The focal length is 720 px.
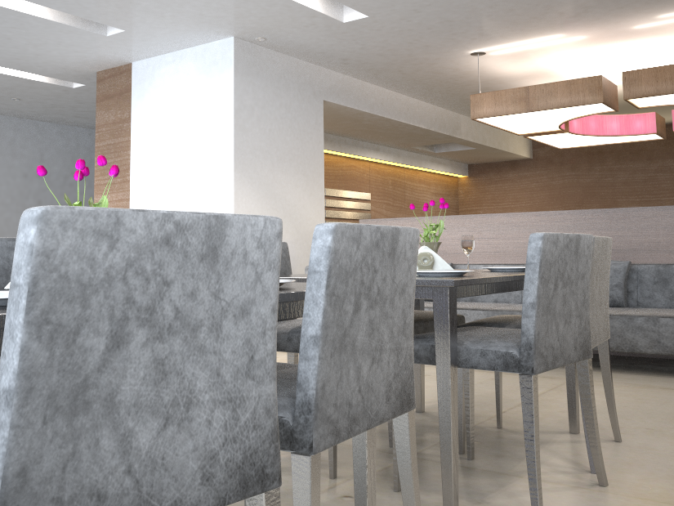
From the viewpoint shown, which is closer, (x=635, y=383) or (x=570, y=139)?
(x=635, y=383)

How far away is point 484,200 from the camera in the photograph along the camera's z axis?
39.1 feet

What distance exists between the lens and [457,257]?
579 centimetres

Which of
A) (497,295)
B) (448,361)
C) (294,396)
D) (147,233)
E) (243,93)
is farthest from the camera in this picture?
(243,93)

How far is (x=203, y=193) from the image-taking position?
5962 millimetres

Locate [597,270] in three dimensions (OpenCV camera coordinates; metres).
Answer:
(0.90, 0.06, 2.57)

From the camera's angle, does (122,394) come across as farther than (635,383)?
No

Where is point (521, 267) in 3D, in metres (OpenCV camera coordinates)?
(0.69, 0.05, 2.74)

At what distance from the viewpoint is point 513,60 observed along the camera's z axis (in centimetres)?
669

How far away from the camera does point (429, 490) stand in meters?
2.26

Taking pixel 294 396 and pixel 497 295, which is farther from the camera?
pixel 497 295

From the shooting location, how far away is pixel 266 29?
559cm

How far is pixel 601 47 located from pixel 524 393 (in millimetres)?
5170

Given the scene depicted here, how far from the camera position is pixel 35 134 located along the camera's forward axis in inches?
364

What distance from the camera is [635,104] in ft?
19.4

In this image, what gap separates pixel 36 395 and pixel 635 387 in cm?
373

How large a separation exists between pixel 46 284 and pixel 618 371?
4236 mm

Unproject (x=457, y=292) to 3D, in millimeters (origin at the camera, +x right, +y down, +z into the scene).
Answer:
(348, 111, 2125)

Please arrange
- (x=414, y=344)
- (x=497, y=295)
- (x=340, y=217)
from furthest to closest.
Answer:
(x=340, y=217) > (x=497, y=295) > (x=414, y=344)

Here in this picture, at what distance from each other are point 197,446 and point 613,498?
5.44 feet

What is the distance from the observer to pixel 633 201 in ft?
34.8

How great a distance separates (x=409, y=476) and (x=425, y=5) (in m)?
4.25

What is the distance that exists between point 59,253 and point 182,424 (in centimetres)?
28
